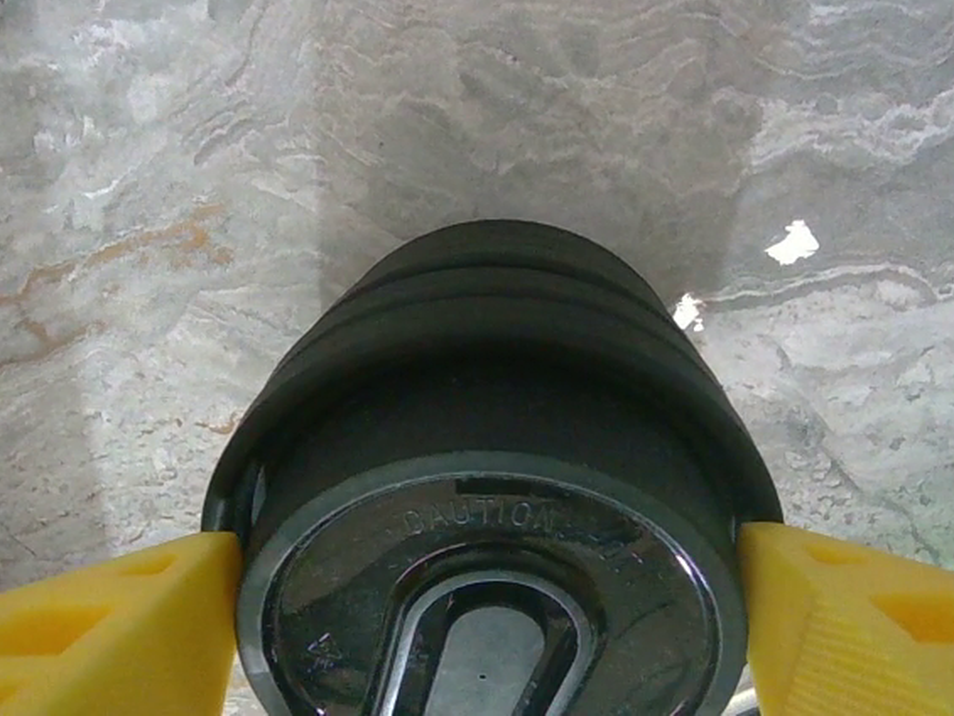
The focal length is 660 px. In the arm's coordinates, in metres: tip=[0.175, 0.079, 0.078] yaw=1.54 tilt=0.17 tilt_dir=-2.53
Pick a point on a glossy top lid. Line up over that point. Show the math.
Glossy top lid: pixel (480, 581)
Going straight down, the gripper lands at: (489, 561)
Offset right in the image ~ 0.000 m
Offset up in the image ~ 0.005 m, ignoring height (the point only appears below the landing spot because of the viewpoint)
Image right, in the arm's axes = (cos(yaw), sin(yaw)) = (cos(1.54), sin(1.54)) = (0.031, 1.000)
Image up, in the arm's axes = (-sin(yaw), cos(yaw)) = (-1.000, 0.031)
Move = offset right * image right + offset up * image up = 0.000 * (0.031, 1.000) + 0.005 * (-1.000, 0.031) = (-0.005, 0.000) m
Goal = tip + move = (0.175, 0.079) + (-0.005, 0.000) = (0.170, 0.079) m
Length of the move = sqrt((-0.005)**2 + 0.000**2) = 0.005 m
Already lined up (within 0.02 m)? 0.005 < 0.02, so yes
